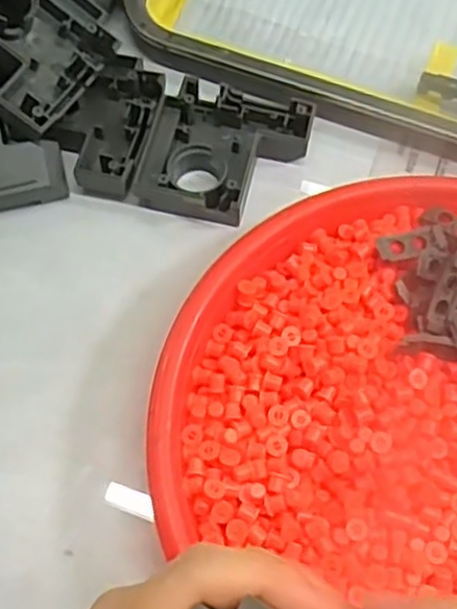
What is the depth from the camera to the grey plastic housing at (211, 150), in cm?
39.3
